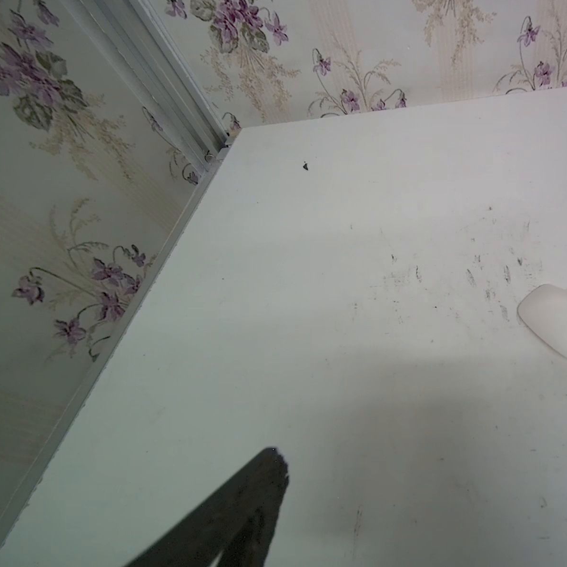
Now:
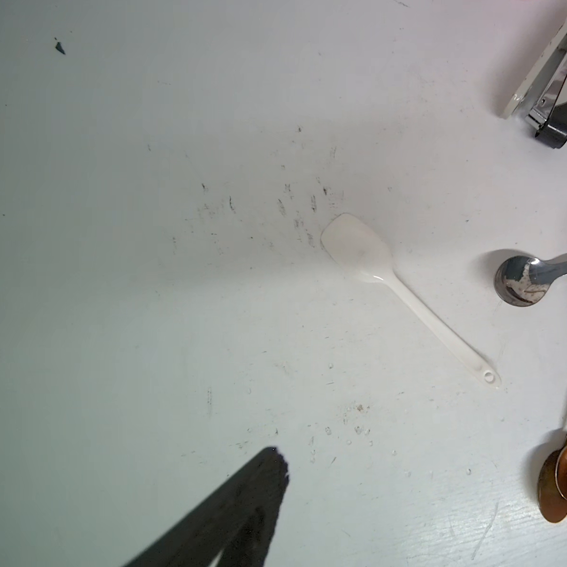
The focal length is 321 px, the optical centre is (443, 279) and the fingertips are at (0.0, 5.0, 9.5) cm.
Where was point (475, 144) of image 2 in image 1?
out of view
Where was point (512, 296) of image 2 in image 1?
out of view
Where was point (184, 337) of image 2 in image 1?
[343, 421]
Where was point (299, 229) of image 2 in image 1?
[491, 301]
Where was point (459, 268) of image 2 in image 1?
out of view
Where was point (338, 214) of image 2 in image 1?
[537, 285]
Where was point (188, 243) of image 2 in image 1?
[369, 310]
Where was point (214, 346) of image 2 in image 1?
[376, 440]
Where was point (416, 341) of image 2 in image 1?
out of view
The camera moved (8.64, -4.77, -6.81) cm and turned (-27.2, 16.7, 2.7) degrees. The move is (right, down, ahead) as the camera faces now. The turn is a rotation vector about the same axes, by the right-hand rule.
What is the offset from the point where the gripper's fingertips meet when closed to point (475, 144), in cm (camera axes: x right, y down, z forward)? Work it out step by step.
Match in image 1: out of view, so can't triangulate
Estimated depth ≈ 29.5 cm
Right of the camera ≈ 2.9 cm
Down from the camera ≈ -11.7 cm
From the fingertips = (right, down, depth) - fingertips = (2.9, -11.7, 29.5) - (0.0, 5.0, 9.5) = (2.9, -16.7, 20.0) cm
Between the fingers? no
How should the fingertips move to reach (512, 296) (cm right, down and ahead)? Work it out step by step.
Match in image 1: out of view, so can't triangulate
Estimated depth ≈ 24.7 cm
Right of the camera = (x - centre x) · depth / focal length = (512 - 443) · 24.7 / 321 = 5.3 cm
Down from the camera = (y - centre y) · depth / focal length = (296 - 279) · 24.7 / 321 = 1.3 cm
From the fingertips = (right, down, depth) - fingertips = (5.3, 1.3, 24.7) - (0.0, 5.0, 9.5) = (5.3, -3.7, 15.2) cm
Between the fingers? no
